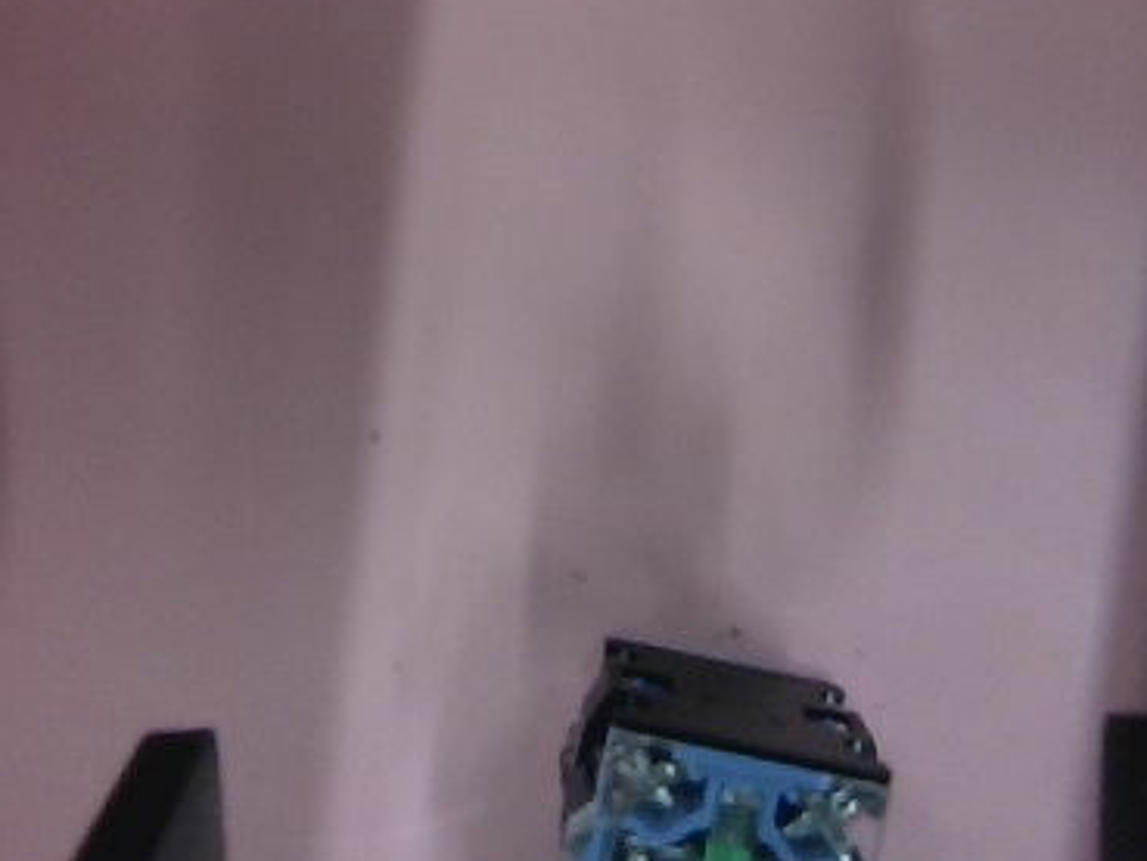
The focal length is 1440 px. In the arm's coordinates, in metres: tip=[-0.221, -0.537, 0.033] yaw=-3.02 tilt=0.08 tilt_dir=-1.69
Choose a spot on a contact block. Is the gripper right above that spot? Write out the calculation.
Contact block: pixel (725, 837)
Going straight down, the gripper lands at: (649, 743)
Error right in the picture ≈ 0.008 m
Error up in the picture ≈ -0.011 m
Picture right, in the arm's axes = (cos(yaw), sin(yaw)) = (cos(-3.02), sin(-3.02)) = (-0.993, -0.121)
Picture up, in the arm's axes = (-sin(yaw), cos(yaw)) = (0.121, -0.993)
Move = error right * picture right + error up * picture up = 0.008 * (-0.993, -0.121) + (-0.011) * (0.121, -0.993) = (-0.009, 0.010) m
Target = tip + move = (-0.221, -0.537) + (-0.009, 0.010) = (-0.230, -0.527) m
Length of the move = sqrt((-0.009)^2 + 0.010^2) = 0.013 m
Lined up (within 0.02 m)? 0.013 < 0.02, so yes
